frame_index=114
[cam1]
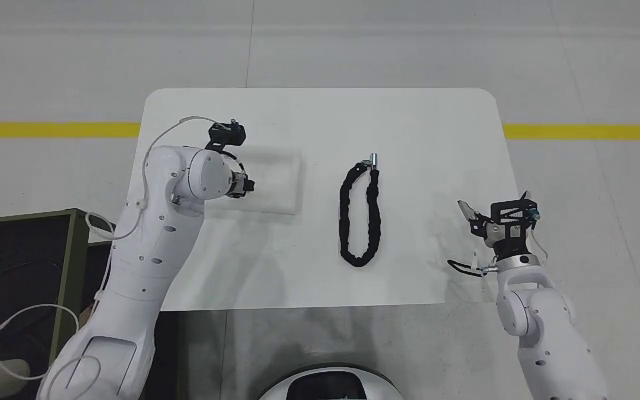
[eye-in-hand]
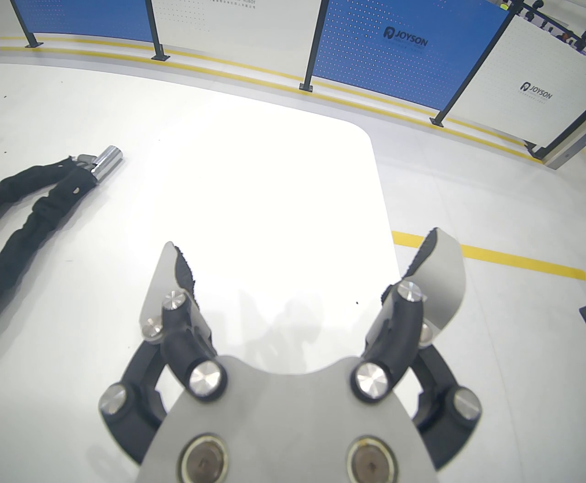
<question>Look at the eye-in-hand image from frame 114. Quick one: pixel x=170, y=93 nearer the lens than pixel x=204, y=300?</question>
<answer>no</answer>
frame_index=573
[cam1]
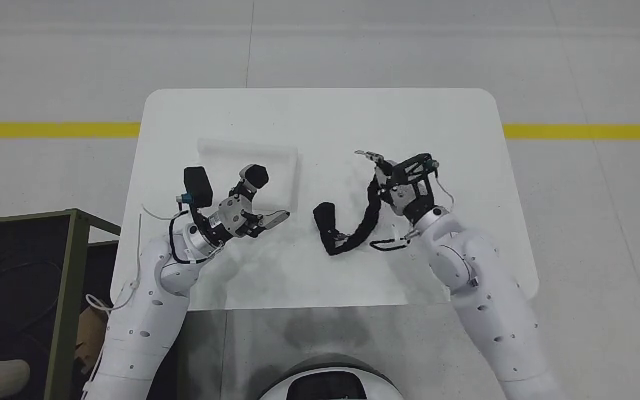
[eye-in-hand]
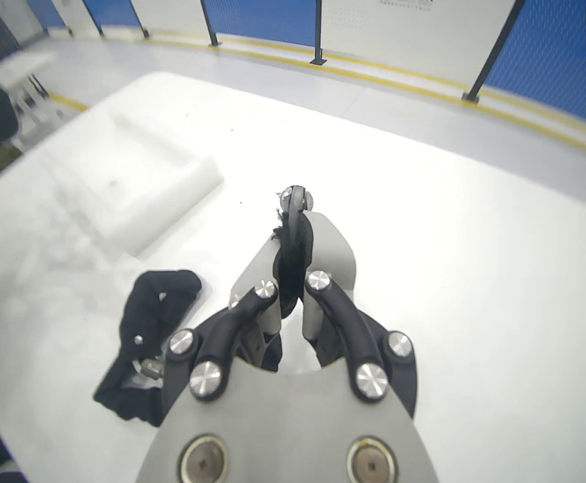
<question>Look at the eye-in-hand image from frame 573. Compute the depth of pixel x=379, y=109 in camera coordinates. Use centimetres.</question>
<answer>170.2 centimetres</answer>
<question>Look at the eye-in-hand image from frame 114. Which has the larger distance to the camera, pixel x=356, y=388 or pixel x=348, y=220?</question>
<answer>pixel x=348, y=220</answer>
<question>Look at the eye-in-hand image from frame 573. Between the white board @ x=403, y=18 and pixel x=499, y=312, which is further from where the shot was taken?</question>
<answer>the white board @ x=403, y=18</answer>
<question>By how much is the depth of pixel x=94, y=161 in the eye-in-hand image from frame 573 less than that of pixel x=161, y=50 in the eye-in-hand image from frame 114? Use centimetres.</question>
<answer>170.6 centimetres</answer>
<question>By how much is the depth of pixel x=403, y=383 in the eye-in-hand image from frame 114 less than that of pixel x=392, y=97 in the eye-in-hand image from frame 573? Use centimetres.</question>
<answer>159.8 centimetres</answer>
